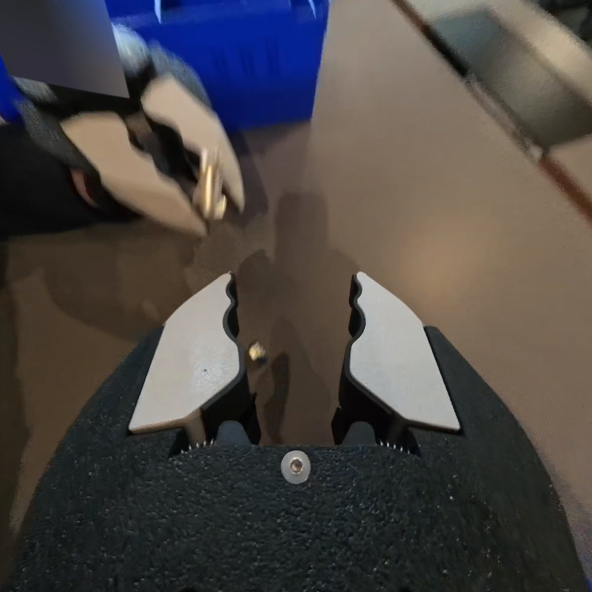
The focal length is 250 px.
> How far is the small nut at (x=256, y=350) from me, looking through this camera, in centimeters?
18.8
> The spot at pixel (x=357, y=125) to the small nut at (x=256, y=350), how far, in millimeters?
268
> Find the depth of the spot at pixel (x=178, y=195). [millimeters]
121
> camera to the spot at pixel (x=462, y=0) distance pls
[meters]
0.357
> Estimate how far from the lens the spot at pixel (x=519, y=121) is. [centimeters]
27.8
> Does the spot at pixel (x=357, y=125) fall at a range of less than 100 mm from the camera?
no
